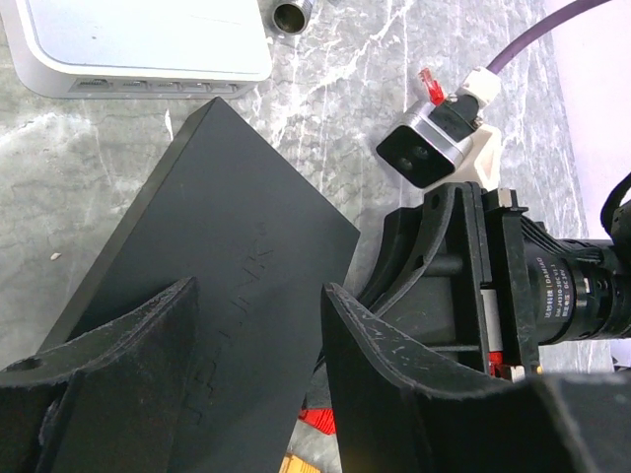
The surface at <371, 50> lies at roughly 0.297m from the camera.
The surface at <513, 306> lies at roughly 0.197m from the camera.
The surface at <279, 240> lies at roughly 0.183m from the camera.
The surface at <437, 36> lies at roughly 0.370m from the camera.
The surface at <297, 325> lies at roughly 0.184m from the camera.
